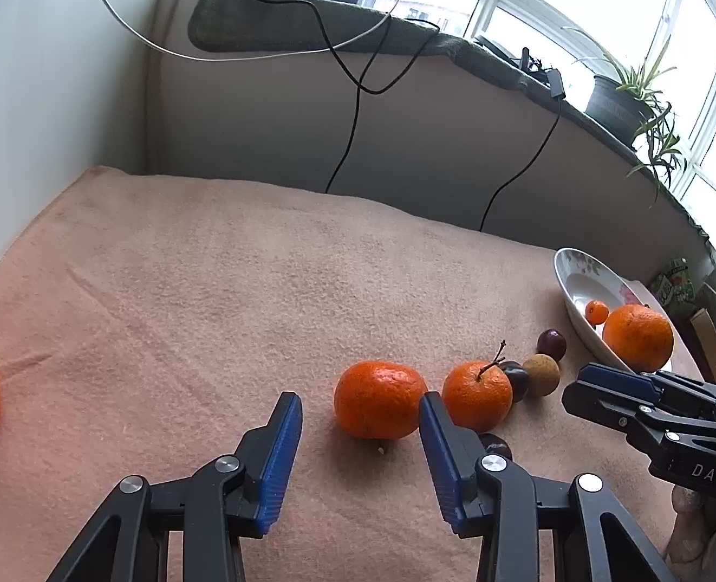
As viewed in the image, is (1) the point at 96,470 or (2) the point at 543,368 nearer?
(1) the point at 96,470

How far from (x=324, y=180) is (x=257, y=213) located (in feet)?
0.647

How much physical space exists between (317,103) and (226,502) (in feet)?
1.308

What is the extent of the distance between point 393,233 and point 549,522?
9.46 inches

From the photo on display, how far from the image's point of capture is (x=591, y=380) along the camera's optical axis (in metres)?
0.162

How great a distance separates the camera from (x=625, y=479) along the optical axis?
0.147 m

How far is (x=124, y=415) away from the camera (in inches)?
4.42

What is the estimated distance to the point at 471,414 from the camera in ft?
0.473

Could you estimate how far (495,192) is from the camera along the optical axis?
1.489ft

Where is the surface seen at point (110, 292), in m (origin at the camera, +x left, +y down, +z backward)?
(0.144, -0.002, -0.155)

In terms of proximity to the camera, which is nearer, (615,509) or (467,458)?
(615,509)

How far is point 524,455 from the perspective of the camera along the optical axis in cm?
15.4

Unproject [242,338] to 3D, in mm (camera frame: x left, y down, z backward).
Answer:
(59, 24, -162)

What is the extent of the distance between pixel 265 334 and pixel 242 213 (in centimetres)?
11.6

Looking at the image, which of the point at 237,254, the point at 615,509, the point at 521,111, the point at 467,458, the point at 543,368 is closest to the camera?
the point at 615,509

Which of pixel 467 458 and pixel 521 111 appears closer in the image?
pixel 467 458

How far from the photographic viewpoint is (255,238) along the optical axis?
222mm

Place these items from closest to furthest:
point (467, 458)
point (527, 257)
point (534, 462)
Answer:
1. point (467, 458)
2. point (534, 462)
3. point (527, 257)

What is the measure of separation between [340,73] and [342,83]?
0.013 metres

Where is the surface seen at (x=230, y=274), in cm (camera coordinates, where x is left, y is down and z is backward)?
(7.7, -1.1, -19.1)

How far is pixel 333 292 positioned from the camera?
20.4 cm

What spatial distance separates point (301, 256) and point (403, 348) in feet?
0.298

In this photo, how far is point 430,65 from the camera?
1.085 ft
